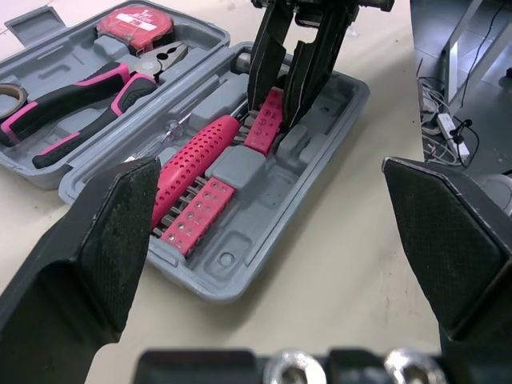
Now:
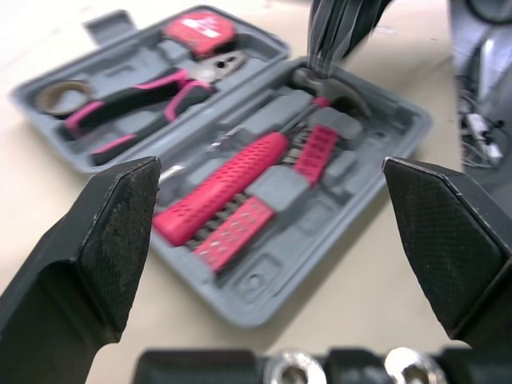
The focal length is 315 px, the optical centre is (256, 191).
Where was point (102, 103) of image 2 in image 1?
[40, 104]
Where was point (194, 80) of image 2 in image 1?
[138, 73]
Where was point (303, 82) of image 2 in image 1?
[246, 67]
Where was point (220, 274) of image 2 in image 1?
[190, 256]
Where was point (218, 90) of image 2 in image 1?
[163, 81]
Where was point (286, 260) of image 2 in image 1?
[254, 234]
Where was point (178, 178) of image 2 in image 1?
hidden
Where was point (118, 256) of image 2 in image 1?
on the gripper
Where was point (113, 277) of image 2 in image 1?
on the gripper
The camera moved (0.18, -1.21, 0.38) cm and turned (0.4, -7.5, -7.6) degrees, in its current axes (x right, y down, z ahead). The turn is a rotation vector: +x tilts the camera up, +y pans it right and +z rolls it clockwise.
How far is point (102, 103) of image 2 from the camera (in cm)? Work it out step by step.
Same point in image 1: (40, 104)
Lens distortion: small
Without the rotation = (40, 104) rotated by (-0.4, 7.5, 7.6) degrees = (108, 89)
Disparity in y = 89 - 103 = -14 px
Pixels from centre = 89 - 191 = -102 px
Depth = (focal length * move down - pixels from centre * move ahead) / disparity = (315 * (-1.21) - (-102) * 0.38) / (-14) = (-381.15 - (-38.76)) / (-14) = -342.39 / (-14) = 24.5 cm
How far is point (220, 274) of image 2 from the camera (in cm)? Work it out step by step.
Same point in image 1: (190, 256)
Lens distortion: small
Without the rotation = (190, 256) rotated by (-0.4, 7.5, 7.6) degrees = (224, 251)
Disparity in y = 251 - 274 = -23 px
Pixels from centre = 251 - 191 = 60 px
Depth = (focal length * move down - pixels from centre * move ahead) / disparity = (315 * (-1.21) - 60 * 0.38) / (-23) = (-381.15 - 22.8) / (-23) = -403.95 / (-23) = 17.6 cm
